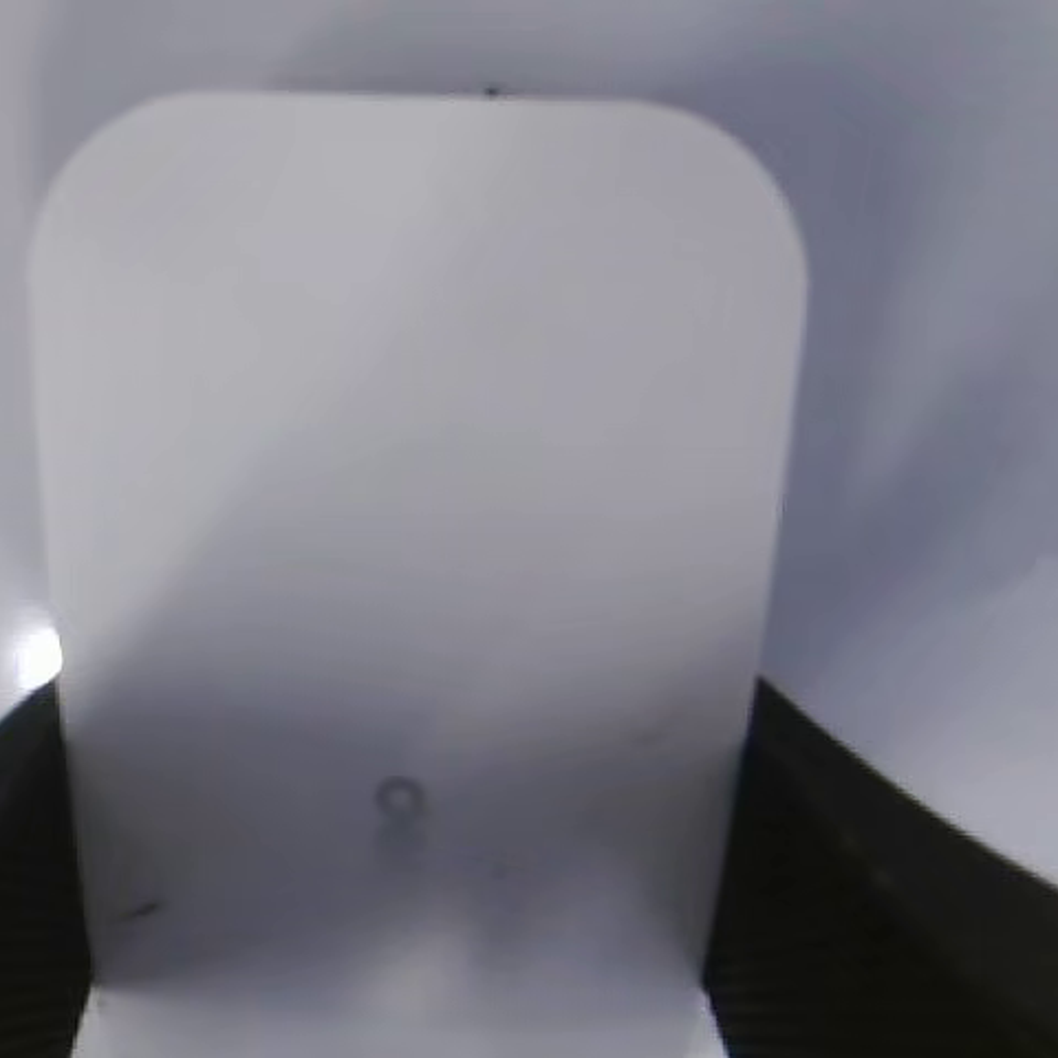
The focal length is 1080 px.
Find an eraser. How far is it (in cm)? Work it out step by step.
Location: (413, 508)
Endpoints: (49, 576), (770, 576)
Size in pixels = 770 - 49 = 721 px
Real size ≈ 6.1 cm
Depth = focal length × real size / size in pixels = 1080 × 6.1 / 721 = 9.1 cm
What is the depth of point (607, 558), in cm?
9.1
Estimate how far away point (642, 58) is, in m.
0.11
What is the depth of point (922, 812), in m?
0.08
